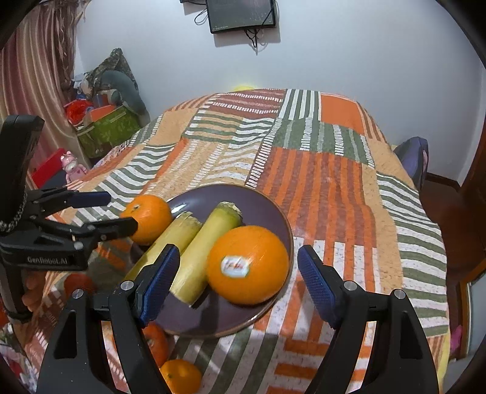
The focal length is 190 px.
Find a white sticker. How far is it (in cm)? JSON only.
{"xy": [248, 264], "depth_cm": 12.1}
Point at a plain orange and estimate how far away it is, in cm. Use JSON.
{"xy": [149, 218], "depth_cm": 19.1}
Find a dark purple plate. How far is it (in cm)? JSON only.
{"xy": [243, 197], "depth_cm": 23.2}
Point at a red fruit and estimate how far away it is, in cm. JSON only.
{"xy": [156, 342], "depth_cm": 10.8}
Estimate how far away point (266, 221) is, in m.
0.199
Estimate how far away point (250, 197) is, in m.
0.228
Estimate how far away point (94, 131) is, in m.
1.042
